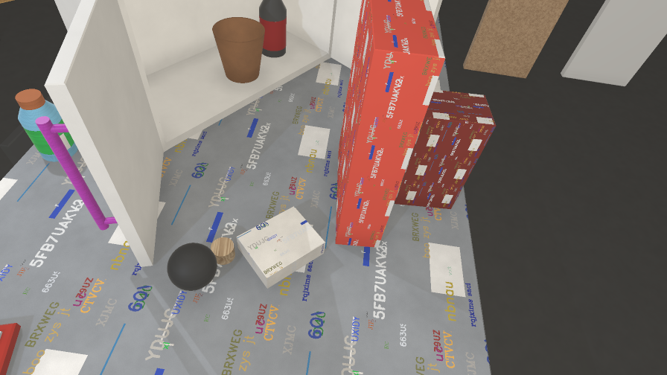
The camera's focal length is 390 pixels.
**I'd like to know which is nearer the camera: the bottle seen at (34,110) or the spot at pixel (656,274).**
The bottle seen at (34,110).

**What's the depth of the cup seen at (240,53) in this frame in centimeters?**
Approx. 68.6 cm.

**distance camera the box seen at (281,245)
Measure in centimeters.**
Approx. 50.3 cm.

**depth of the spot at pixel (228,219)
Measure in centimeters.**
Approx. 55.6 cm.

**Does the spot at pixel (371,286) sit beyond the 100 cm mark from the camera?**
No.

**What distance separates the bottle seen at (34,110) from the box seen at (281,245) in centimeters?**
Approx. 38.5 cm.

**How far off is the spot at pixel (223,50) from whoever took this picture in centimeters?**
Approx. 68.7 cm.

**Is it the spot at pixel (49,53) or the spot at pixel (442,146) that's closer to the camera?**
The spot at pixel (442,146).

